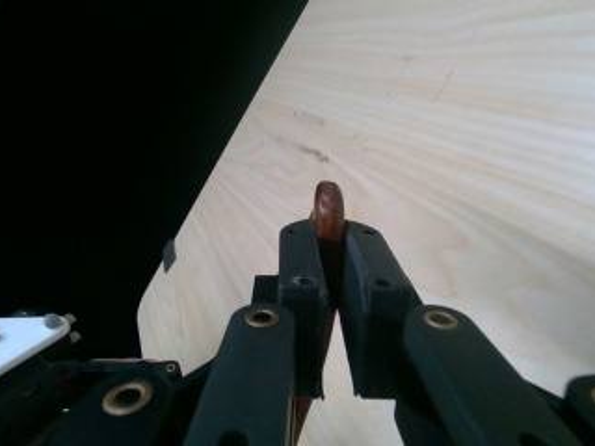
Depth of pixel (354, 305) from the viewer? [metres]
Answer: 0.085 metres
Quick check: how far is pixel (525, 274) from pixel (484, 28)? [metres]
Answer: 0.140 metres
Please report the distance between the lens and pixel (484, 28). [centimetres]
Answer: 21.7 centimetres
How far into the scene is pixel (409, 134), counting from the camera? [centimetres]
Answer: 22.9 centimetres
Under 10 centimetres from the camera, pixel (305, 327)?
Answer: yes
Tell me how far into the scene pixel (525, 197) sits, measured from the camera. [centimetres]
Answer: 16.3 centimetres
